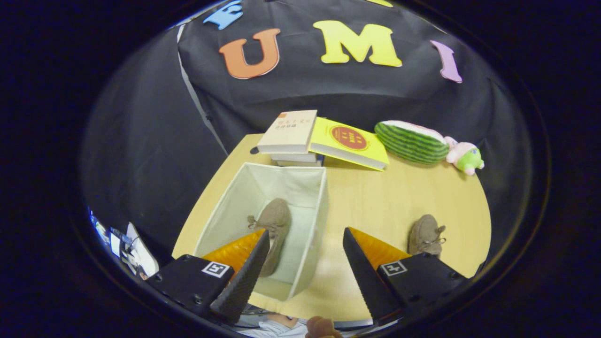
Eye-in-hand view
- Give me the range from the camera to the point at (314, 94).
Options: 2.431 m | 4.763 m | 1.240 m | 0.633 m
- 0.633 m
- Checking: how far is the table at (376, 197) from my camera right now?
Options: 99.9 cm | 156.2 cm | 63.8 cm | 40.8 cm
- 40.8 cm
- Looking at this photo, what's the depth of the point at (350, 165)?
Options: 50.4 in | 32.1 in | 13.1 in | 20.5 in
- 20.5 in
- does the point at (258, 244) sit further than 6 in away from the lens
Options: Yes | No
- No
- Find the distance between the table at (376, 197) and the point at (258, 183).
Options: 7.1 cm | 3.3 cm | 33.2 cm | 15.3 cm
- 33.2 cm
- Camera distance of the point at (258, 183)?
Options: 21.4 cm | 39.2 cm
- 39.2 cm
